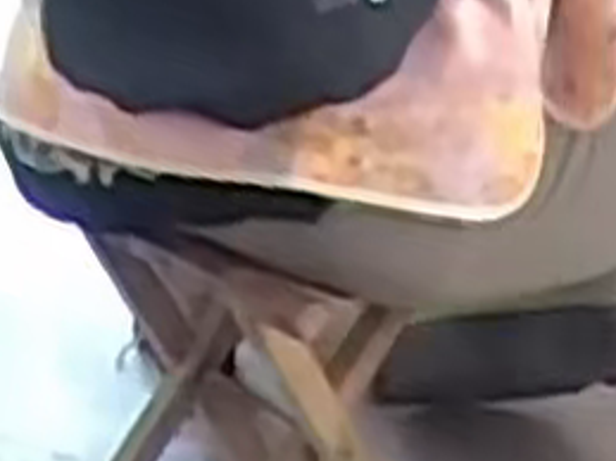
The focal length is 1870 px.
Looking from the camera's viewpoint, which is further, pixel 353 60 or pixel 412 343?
pixel 412 343

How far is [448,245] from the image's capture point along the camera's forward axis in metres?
1.374

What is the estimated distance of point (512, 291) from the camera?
1566mm

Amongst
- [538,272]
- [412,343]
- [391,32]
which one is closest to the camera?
[391,32]

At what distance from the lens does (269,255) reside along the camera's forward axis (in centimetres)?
133.0

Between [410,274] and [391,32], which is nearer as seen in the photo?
[391,32]

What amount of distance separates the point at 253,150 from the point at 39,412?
0.673 m

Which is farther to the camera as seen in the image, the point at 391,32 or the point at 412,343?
the point at 412,343

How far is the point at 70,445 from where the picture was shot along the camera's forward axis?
73.76 inches

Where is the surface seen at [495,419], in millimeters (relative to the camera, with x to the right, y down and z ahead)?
(221, 223, 2198)

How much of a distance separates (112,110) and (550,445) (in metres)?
1.128

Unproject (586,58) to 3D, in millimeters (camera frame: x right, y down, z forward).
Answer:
(203, -126, 1374)

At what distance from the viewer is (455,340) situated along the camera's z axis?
1.736m

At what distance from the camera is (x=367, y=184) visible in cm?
128.6

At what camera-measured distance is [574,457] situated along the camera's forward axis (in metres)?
2.311

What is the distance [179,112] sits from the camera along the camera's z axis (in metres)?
1.282

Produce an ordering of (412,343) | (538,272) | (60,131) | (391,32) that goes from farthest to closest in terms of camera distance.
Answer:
1. (412,343)
2. (538,272)
3. (60,131)
4. (391,32)

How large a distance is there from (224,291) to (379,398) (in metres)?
0.663

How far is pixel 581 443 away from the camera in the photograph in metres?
2.294

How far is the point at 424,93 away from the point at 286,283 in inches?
6.71

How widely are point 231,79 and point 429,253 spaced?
0.214m

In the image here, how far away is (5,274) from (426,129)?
63.7 cm

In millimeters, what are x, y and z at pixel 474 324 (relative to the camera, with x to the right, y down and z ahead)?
(152, 86, 1710)
